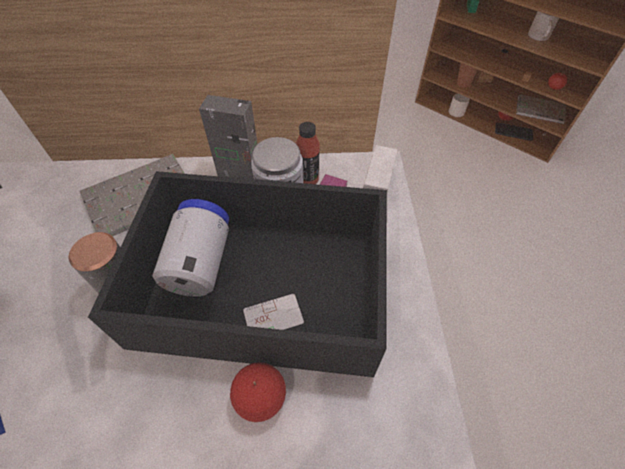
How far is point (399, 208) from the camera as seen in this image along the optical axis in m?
0.77

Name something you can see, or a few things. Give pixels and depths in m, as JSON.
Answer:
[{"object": "block", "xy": [380, 168], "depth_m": 0.755}, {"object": "box", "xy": [230, 134], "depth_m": 0.706}, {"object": "bottle", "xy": [309, 152], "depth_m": 0.726}, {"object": "card", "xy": [275, 313], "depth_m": 0.637}]

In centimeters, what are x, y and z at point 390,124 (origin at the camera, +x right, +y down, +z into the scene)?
(35.7, -50.3, 182.8)

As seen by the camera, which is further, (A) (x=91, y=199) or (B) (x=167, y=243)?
(A) (x=91, y=199)

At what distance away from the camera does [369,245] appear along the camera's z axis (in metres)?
0.71

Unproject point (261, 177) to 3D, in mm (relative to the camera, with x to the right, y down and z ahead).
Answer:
(-86, -96, 668)

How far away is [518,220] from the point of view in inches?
59.34

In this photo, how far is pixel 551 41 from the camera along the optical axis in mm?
1480

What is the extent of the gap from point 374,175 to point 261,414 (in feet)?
1.48

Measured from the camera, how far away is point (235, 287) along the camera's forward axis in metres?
0.67

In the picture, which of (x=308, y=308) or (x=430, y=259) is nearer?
(x=308, y=308)

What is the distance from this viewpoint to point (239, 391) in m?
0.51

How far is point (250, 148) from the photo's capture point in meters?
0.73

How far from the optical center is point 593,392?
1149 millimetres

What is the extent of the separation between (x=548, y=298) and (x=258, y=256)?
3.569 feet

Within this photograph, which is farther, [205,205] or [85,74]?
[85,74]

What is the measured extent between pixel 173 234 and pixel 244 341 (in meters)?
0.18

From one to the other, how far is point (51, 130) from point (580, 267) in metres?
1.74
